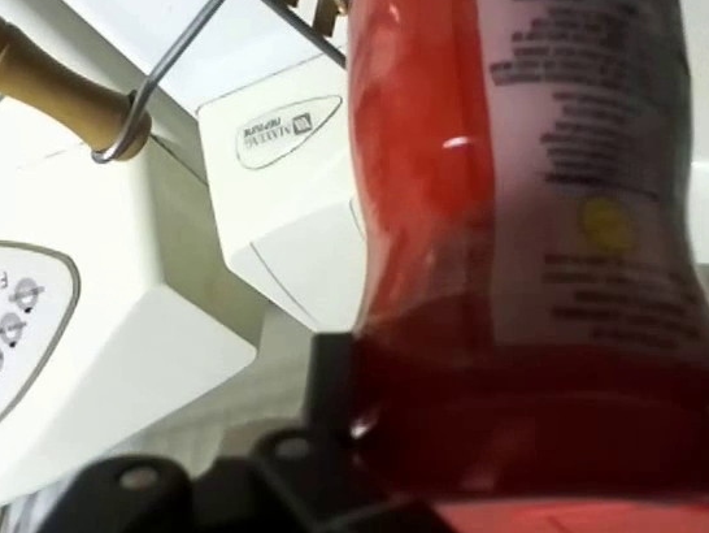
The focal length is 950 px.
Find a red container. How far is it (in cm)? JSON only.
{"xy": [539, 360], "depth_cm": 13.7}
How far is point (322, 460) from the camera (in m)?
0.117
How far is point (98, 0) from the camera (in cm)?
43.9
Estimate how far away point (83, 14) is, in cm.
44.8
